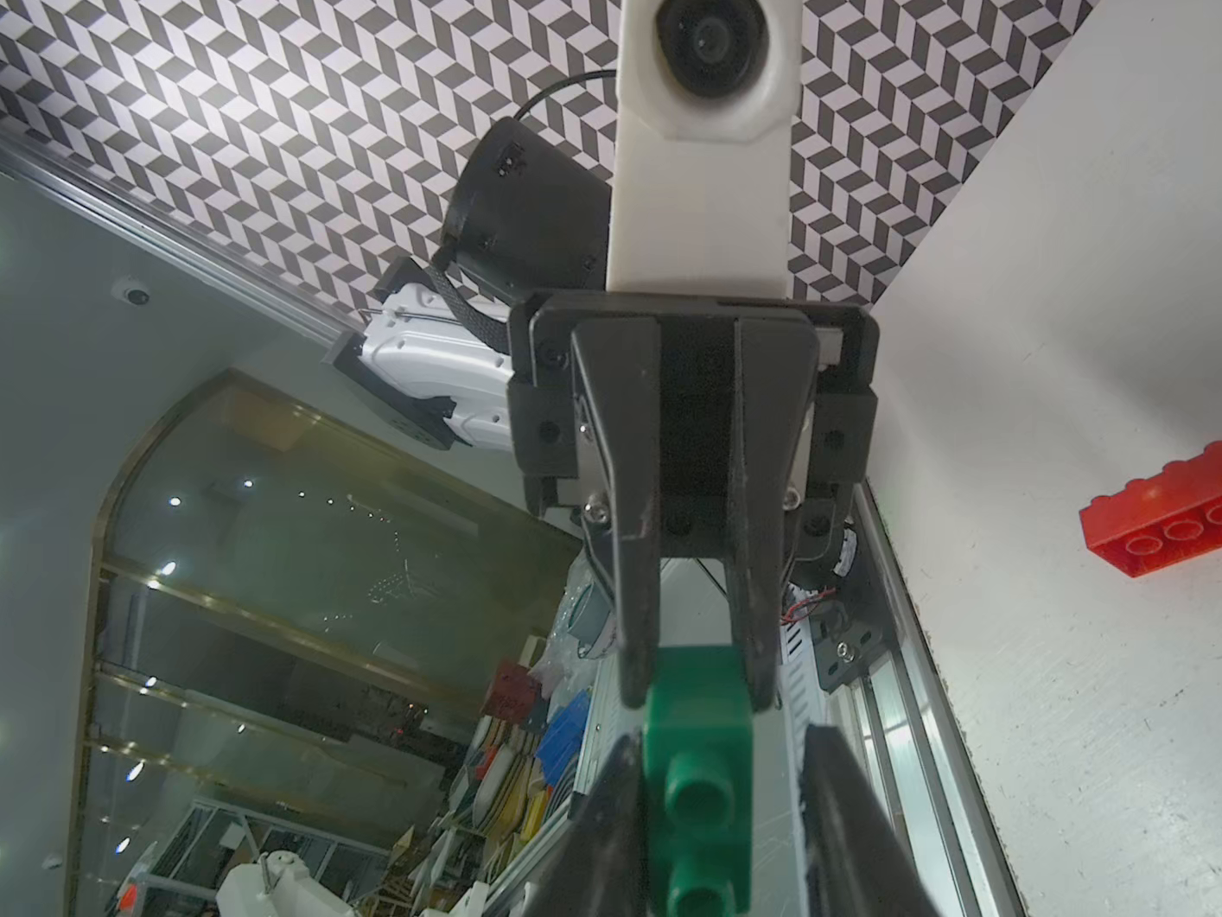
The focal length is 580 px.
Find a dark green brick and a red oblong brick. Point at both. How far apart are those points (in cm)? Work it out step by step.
Dark green brick: pixel (697, 720), depth ~ 8.0 cm
Red oblong brick: pixel (1191, 520), depth ~ 22.3 cm
Gap across the image ~ 19.2 cm
Depth gap = 22.3 - 8.0 = 14.3 cm
Distance = sqrt(gap across the image**2 + depth gap**2) = sqrt(19.2**2 + 14.3**2) = 23.9 cm
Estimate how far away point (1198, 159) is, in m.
0.318
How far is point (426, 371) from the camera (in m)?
0.350
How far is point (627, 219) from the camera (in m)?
0.146
